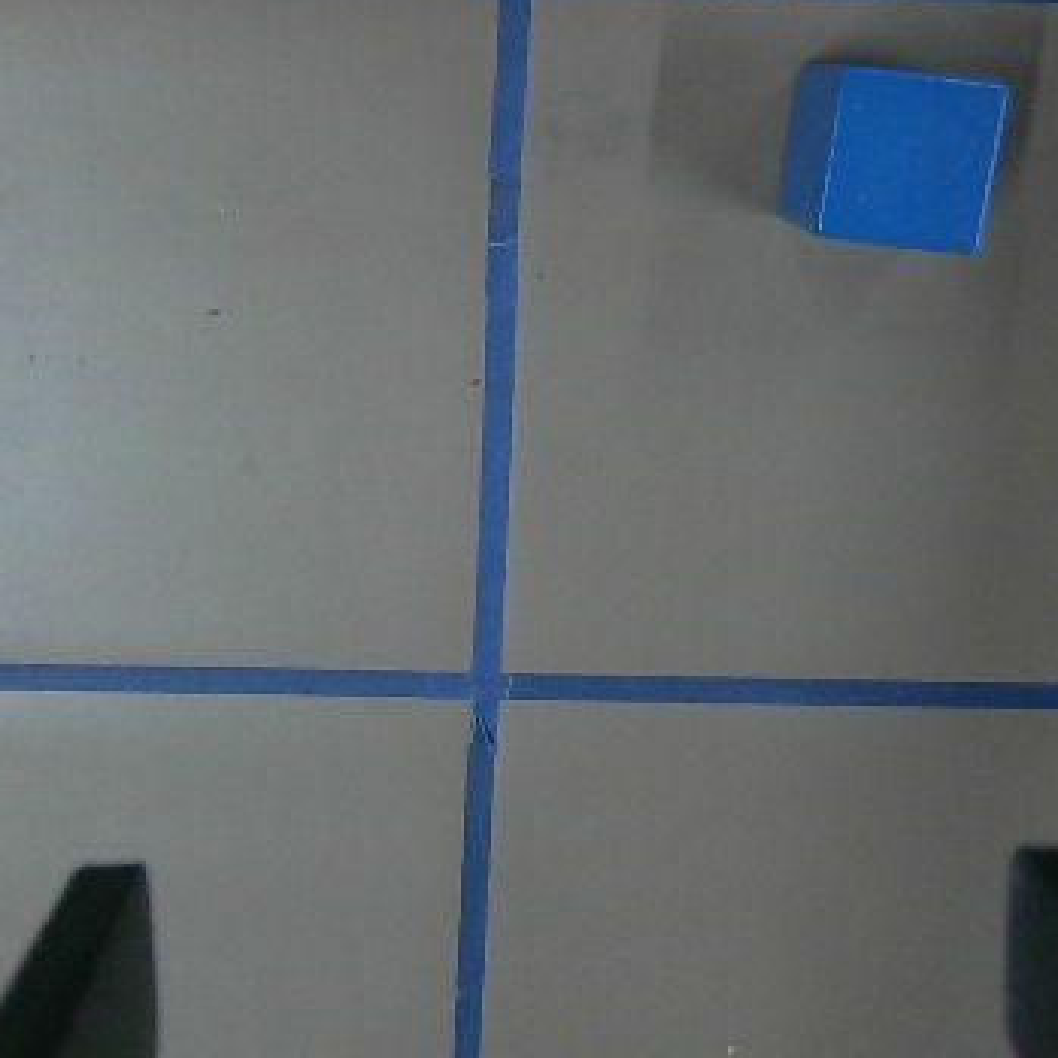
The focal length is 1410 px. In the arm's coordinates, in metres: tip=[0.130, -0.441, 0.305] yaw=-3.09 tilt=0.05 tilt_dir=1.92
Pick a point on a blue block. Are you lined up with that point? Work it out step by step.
Blue block: pixel (895, 150)
Where the gripper would land: (490, 401)
Offset right in the image ≈ 0.116 m
Offset up in the image ≈ 0.080 m
Image right, in the arm's axes = (cos(yaw), sin(yaw)) = (cos(-3.09), sin(-3.09)) = (-0.999, -0.052)
Image up, in the arm's axes = (-sin(yaw), cos(yaw)) = (0.052, -0.999)
Move = offset right · image right + offset up · image up = 0.116 · (-0.999, -0.052) + 0.080 · (0.052, -0.999) = (-0.112, -0.086) m
Target = tip + move = (0.130, -0.441) + (-0.112, -0.086) = (0.018, -0.527) m
Distance to move = √((-0.112)² + (-0.086)²) = 0.141 m
Lined up (within 0.02 m)? 0.141 ≥ 0.02, so no
